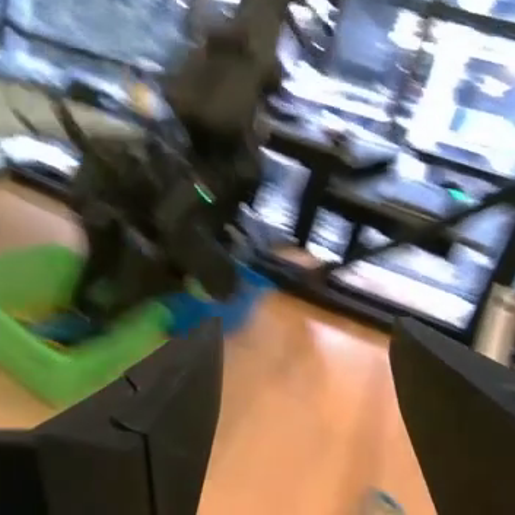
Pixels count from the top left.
Tell me the gap between the fingertips and the green basket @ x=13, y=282.
Options: 77.2 cm | 38.9 cm
38.9 cm
